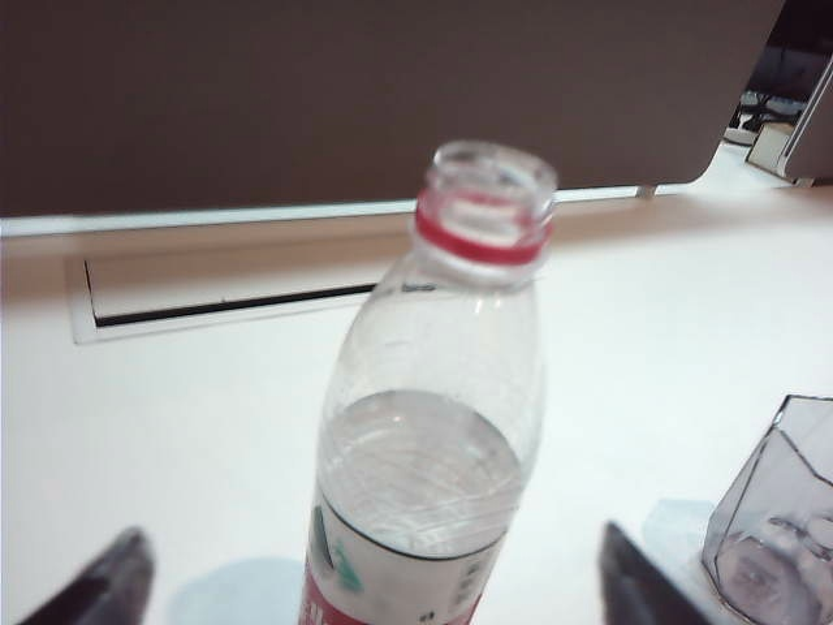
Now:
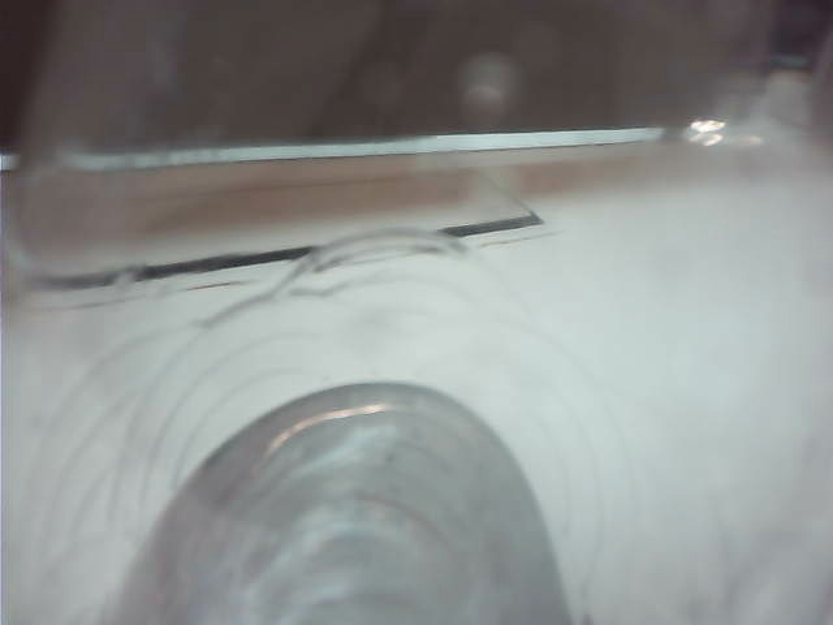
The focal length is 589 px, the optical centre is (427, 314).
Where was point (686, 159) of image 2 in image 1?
[655, 214]
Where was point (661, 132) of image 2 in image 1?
[637, 189]
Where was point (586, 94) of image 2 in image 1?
[567, 162]
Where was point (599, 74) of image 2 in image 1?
[577, 147]
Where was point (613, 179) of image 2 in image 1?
[589, 232]
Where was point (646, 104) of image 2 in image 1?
[619, 169]
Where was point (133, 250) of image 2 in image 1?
[216, 290]
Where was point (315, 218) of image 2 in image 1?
[347, 265]
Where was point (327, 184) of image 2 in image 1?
[355, 237]
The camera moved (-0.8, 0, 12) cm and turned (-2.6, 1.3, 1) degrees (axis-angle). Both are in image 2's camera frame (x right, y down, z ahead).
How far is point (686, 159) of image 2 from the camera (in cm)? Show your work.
In image 1: (655, 214)
Lens distortion: small
Corrected for the turn = (655, 214) rotated by (2.6, -1.3, -1) degrees = (640, 183)
Disparity in x = 640 - 686 = -46 px
Pixels from centre = 640 - 427 = 213 px
Depth = (focal length * move right - pixels from centre * move ahead) / disparity = (589 * (-0.8) - 213 * 12) / (-46) = (-471.2 - 2556) / (-46) = -3027.2 / (-46) = 65.8 cm
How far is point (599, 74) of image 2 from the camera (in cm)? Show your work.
In image 1: (577, 147)
Lens distortion: small
Corrected for the turn = (577, 147) rotated by (2.6, -1.3, -1) degrees = (562, 116)
Disparity in y = 116 - 74 = 42 px
Pixels from centre = 116 - 314 = -198 px
Depth = (focal length * move down - pixels from centre * move ahead) / disparity = (589 * 0 - (-198) * 12) / 42 = (0 - (-2376)) / 42 = 2376 / 42 = 56.6 cm
